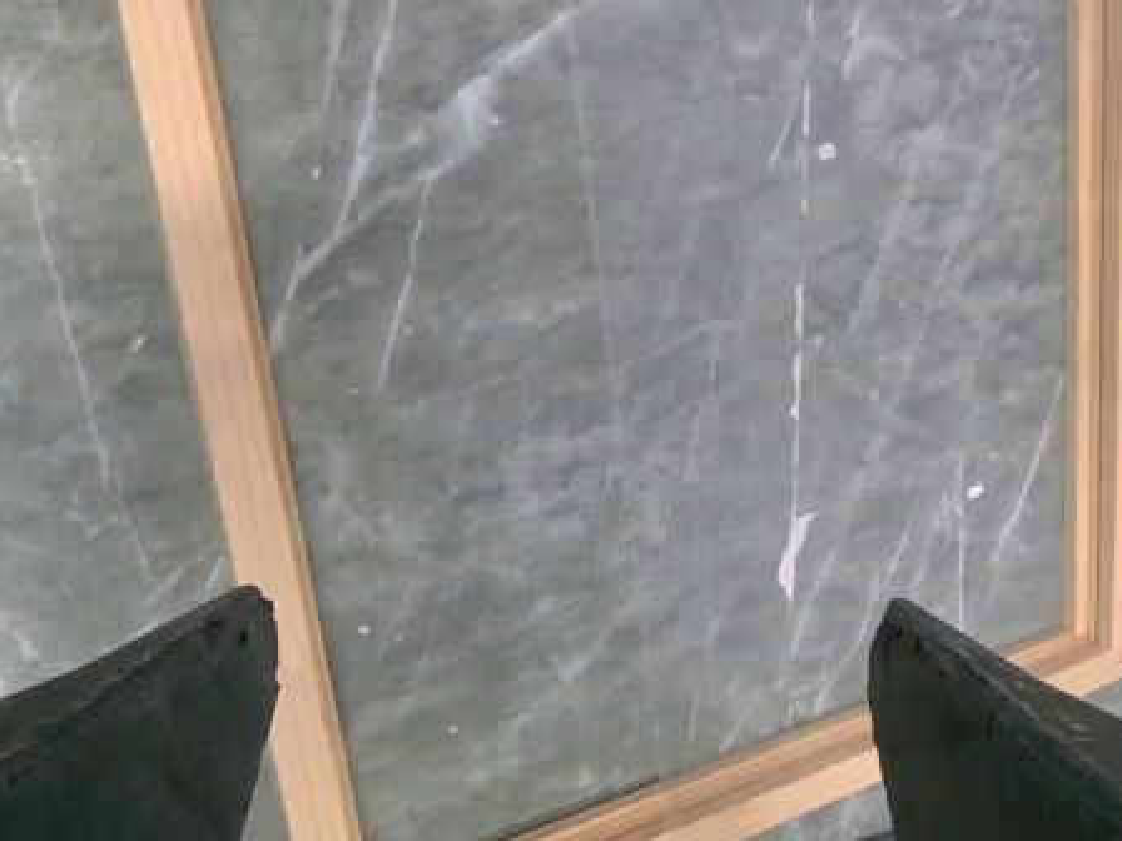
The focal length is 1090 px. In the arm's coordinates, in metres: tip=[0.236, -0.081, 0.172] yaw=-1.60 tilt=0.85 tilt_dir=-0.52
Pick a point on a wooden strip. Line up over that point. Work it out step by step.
Wooden strip: pixel (254, 506)
Where the gripper would land: (307, 460)
Gap right in the picture: about -0.017 m
Gap up in the picture: about -0.009 m
Picture right, in the arm's axes = (cos(yaw), sin(yaw)) = (cos(-1.60), sin(-1.60)) = (-0.029, -1.000)
Picture up, in the arm's axes = (-sin(yaw), cos(yaw)) = (1.000, -0.029)
Move = gap right * picture right + gap up * picture up = -0.017 * (-0.029, -1.000) + (-0.009) * (1.000, -0.029) = (-0.009, 0.017) m
Target = tip + move = (0.236, -0.081) + (-0.009, 0.017) = (0.227, -0.064) m
Distance to move = sqrt((-0.009)^2 + 0.017^2) = 0.019 m
Lined up before the move (within 0.02 m)? 0.019 < 0.02, so yes
